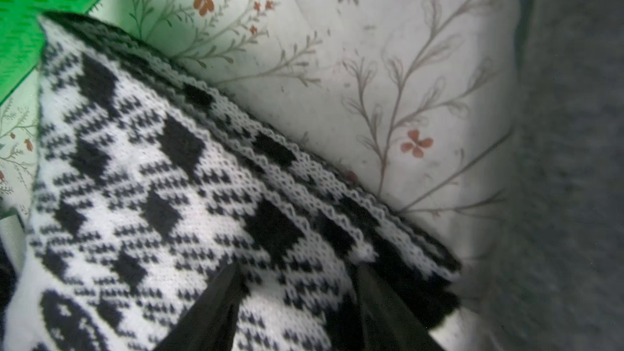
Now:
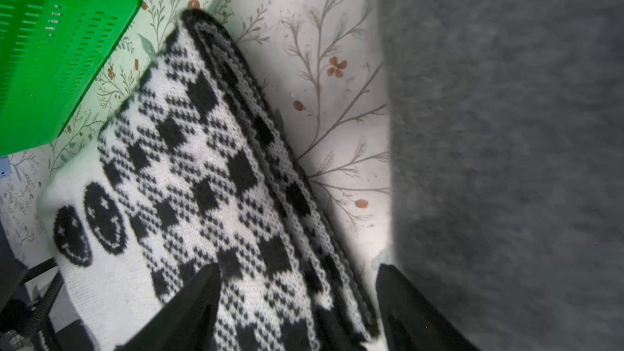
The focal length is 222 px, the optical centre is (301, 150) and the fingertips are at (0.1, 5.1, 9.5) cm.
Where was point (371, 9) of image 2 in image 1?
[485, 81]
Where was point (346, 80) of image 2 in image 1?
[427, 163]
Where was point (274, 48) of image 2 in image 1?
[326, 95]
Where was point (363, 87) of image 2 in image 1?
[450, 177]
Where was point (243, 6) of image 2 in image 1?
[284, 27]
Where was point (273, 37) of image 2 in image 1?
[327, 81]
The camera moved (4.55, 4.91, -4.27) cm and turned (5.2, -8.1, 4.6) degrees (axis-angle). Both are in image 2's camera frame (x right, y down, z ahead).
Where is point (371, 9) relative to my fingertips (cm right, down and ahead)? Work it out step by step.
In image 1: (485, 81)
Lens distortion: small
With the camera's turn undone = (485, 81) rotated by (-5.2, 8.1, -4.6) degrees = (532, 77)
Parallax in x = 532 - 371 = 161 px
Pixels from centre = 532 - 301 = 231 px
Depth = (focal length × move right - pixels from centre × move ahead) / parallax = (222 × 4.55 - 231 × (-4.27)) / 161 = (1010.1 - (-986.37)) / 161 = 1996.47 / 161 = 12.4 cm
Right of the camera ≈ 3.9 cm
Down from the camera ≈ -7.4 cm
Offset = (right, down, depth) - fingertips = (3.9, -7.4, 12.4) - (0.1, 5.1, 9.5) = (3.8, -12.5, 2.9) cm
Would the fingertips close on that exact spot? no
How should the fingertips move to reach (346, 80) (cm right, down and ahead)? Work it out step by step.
In image 1: (427, 163)
Lens distortion: small
With the camera's turn undone = (427, 163) rotated by (-5.2, 8.1, -4.6) degrees = (475, 173)
Parallax in x = 475 - 346 = 129 px
Pixels from centre = 475 - 301 = 174 px
Depth = (focal length × move right - pixels from centre × move ahead) / parallax = (222 × 4.55 - 174 × (-4.27)) / 129 = (1010.1 - (-742.98)) / 129 = 1753.08 / 129 = 13.6 cm
Right of the camera ≈ 2.8 cm
Down from the camera ≈ -4.0 cm
Offset = (right, down, depth) - fingertips = (2.8, -4.0, 13.6) - (0.1, 5.1, 9.5) = (2.7, -9.1, 4.1) cm
Would the fingertips close on that exact spot? no
